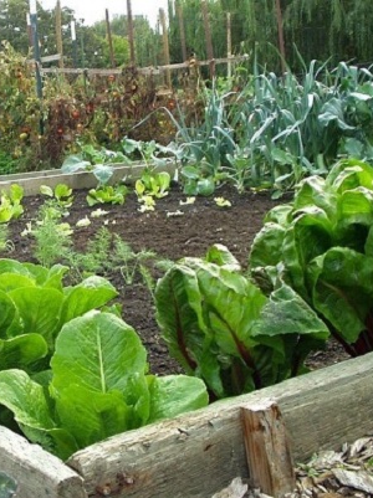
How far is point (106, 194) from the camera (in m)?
5.363
